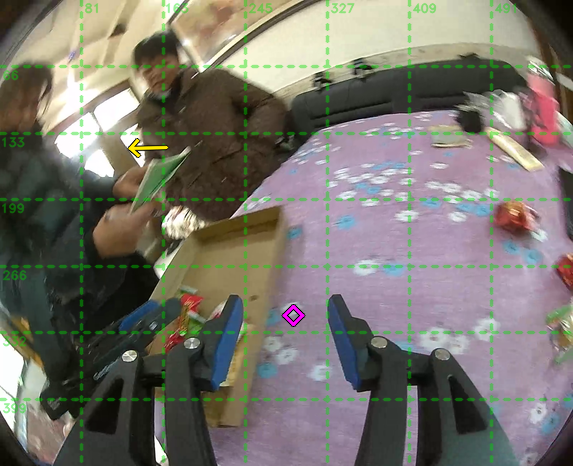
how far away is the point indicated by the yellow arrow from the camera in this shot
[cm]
Roughly 232.7cm
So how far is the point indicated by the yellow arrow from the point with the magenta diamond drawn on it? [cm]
Roughly 334.8cm
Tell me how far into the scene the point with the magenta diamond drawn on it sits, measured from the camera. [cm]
Roughly 23.0cm
